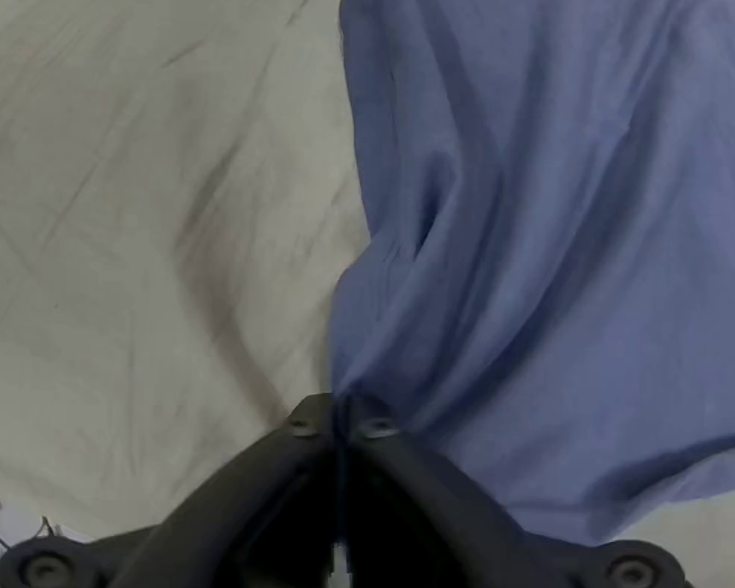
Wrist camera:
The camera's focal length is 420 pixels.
point (x=576, y=221) depth	5.5 in
point (x=82, y=71) range from camera	5.5 in
est. distance point (x=131, y=95) to point (x=82, y=71)	1.5 in
dist point (x=530, y=417) to point (x=576, y=221)	2.8 in
distance from camera to point (x=613, y=289)	5.3 in
point (x=131, y=95) depth	5.4 in
